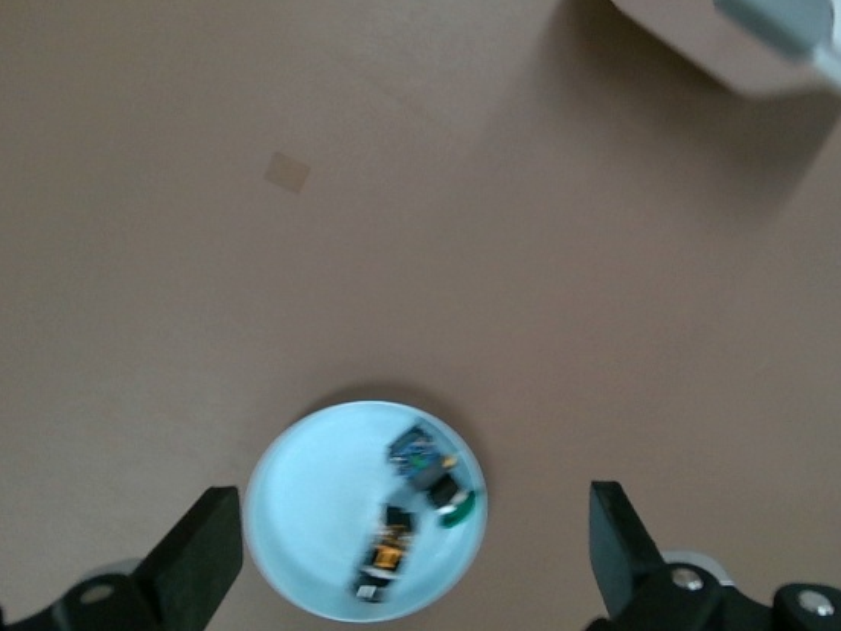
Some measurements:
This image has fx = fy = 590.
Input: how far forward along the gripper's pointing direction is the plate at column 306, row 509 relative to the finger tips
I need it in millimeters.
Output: About 297 millimeters, forward only.
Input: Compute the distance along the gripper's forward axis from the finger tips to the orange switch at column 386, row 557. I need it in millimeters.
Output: 275 millimeters ahead.
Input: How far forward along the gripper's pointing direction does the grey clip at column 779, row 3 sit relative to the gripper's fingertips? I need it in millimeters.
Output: 177 millimeters forward.
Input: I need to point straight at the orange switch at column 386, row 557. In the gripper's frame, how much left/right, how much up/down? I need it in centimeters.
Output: The alignment correction needed for the orange switch at column 386, row 557 in gripper coordinates is 4.4 centimeters left and 18.3 centimeters down.
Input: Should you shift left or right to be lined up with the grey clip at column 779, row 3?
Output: My answer: right.
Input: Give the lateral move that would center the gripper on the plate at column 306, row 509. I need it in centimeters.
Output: 11.1 centimeters left, approximately.
